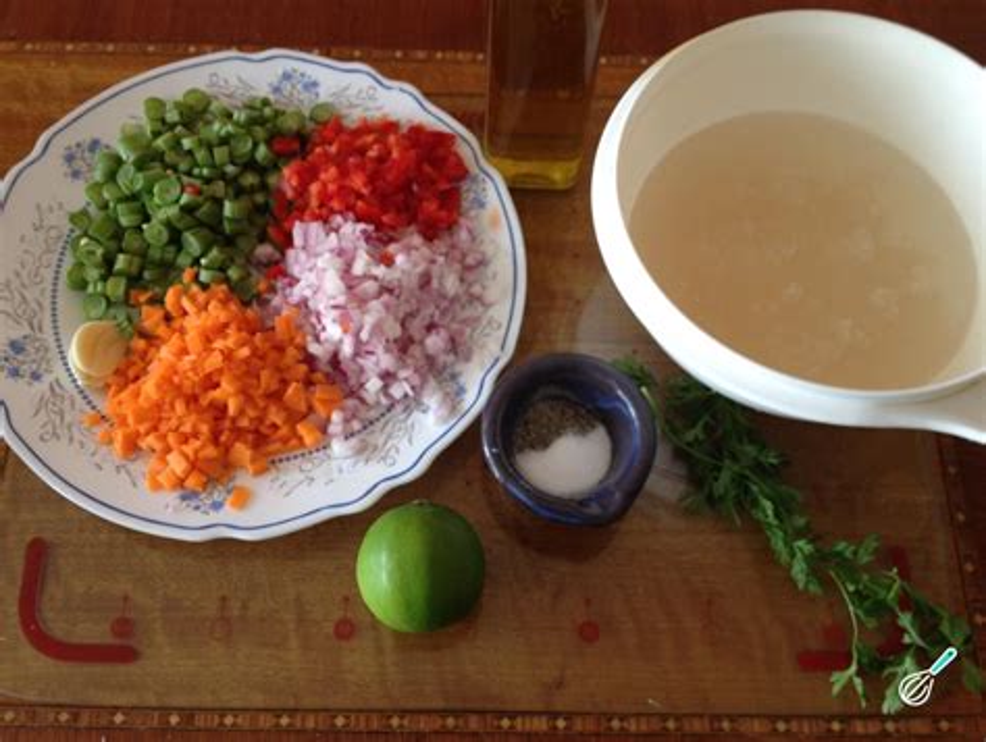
Estimate depth: the diced carrot at (213, 391).
1) 3300mm
2) 1897mm
3) 627mm
4) 1091mm
3)

Q: distance between the small blue ceramic bowl at (593, 400) and the diced carrot at (213, 391)?
1) 173mm
2) 321mm
1)

How far does the ground black pepper at (550, 422) lie from the point of view of this shot?
1) 314mm
2) 158mm
3) 627mm
4) 1249mm
3)

Distance of the broth in bowl at (812, 250) from the lens?
1) 1192mm
2) 633mm
3) 336mm
4) 178mm
2)

Estimate how far from the lens the lime at (421, 568) is.
1) 576mm
2) 276mm
1)

Is distance camera to the spot at (627, 545) smaller than 300mm?
1) No
2) Yes
1)

Camera distance of the spot at (258, 287)?
1) 669mm
2) 425mm
1)

